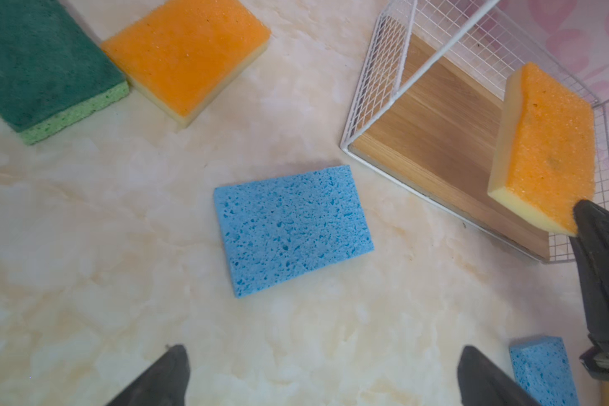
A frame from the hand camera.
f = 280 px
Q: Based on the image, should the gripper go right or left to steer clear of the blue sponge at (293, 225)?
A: right
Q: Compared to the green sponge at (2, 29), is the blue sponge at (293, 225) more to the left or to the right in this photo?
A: right
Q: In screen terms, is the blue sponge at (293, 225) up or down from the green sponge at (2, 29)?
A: down
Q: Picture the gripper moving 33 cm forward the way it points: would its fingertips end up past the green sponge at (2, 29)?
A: yes
